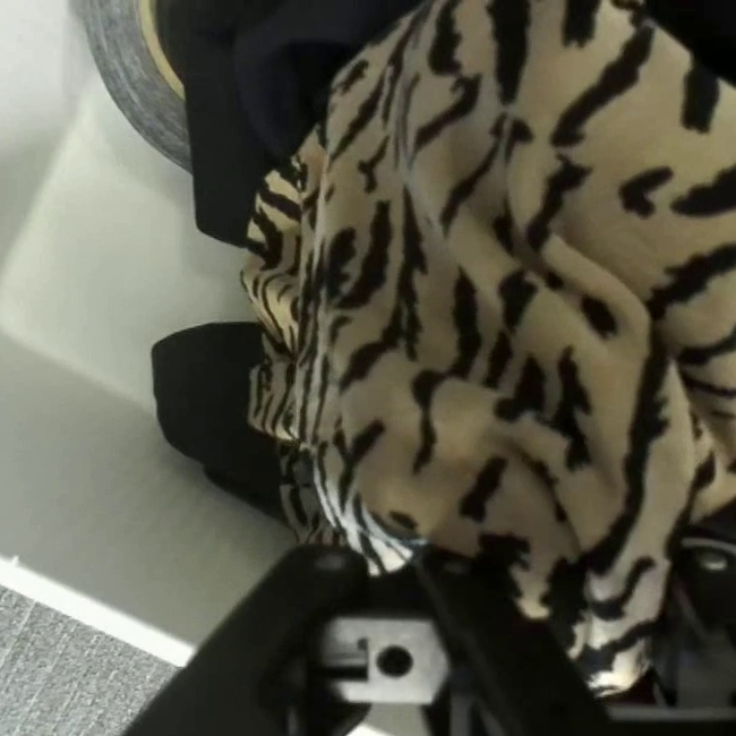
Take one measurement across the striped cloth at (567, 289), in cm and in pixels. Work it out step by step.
Physical size ≈ 7.9 cm
Edges: (434, 546), (691, 53)
Size in pixels = √((691 − 434)² + (546 − 53)²) = 556 px
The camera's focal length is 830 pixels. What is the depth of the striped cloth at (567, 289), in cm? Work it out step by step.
Distance from the camera = focal length × physical size / size in pixels = 830 × 7.9 / 556 = 11.8 cm
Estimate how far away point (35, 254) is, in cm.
34.0
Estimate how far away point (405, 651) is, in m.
0.12
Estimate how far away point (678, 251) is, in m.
0.12
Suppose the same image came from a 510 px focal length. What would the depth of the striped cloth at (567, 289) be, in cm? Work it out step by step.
Distance from the camera = focal length × physical size / size in pixels = 510 × 7.9 / 556 = 7.2 cm
